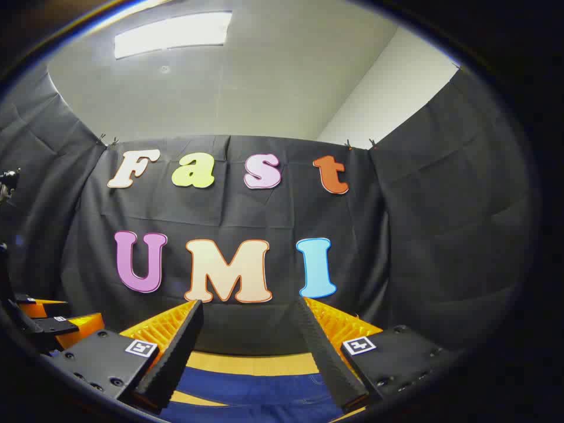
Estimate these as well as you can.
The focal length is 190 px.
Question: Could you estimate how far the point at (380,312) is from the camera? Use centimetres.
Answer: 81.2 centimeters

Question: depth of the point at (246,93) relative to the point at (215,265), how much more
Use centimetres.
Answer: 89.8 centimeters

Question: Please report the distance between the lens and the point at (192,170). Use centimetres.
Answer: 87.5 centimeters

